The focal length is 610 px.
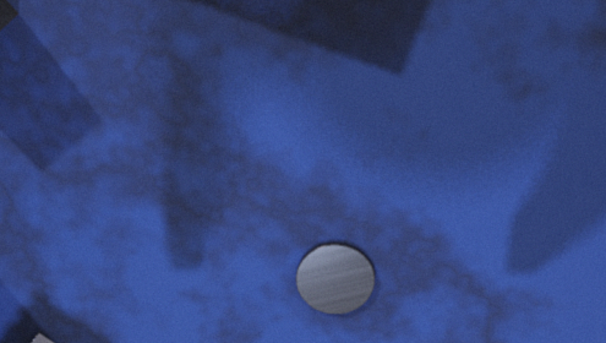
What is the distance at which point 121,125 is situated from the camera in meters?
0.141

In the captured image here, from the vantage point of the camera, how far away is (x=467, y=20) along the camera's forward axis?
0.129 meters

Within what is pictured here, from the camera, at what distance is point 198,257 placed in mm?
151

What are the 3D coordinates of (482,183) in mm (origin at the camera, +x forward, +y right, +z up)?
(140, 42, -3)

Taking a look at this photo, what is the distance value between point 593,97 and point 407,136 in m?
0.041

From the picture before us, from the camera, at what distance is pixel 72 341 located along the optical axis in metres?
0.161

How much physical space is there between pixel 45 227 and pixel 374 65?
0.087 m

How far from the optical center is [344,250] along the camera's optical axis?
5.73 inches

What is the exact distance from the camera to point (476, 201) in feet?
0.465

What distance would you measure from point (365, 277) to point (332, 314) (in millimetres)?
14

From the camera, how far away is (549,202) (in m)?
0.141

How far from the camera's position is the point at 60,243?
15.1 cm

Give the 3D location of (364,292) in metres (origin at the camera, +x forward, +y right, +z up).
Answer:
(0.149, 0.015, -0.030)

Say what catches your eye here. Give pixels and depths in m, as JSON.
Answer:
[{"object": "coin", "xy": [336, 277], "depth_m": 0.148}]
